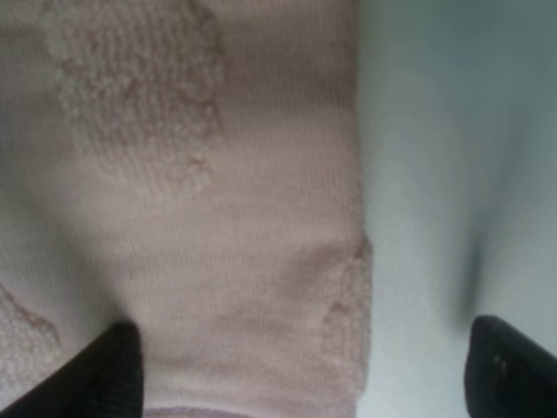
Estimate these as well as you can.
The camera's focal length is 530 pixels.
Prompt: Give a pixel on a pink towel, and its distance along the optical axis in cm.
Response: (218, 218), 11.3 centimeters

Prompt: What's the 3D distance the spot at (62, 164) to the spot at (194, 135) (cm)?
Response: 2.7

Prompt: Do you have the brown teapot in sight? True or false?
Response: false

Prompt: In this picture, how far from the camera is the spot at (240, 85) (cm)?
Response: 10.1

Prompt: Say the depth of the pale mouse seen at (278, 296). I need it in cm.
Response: not in the image

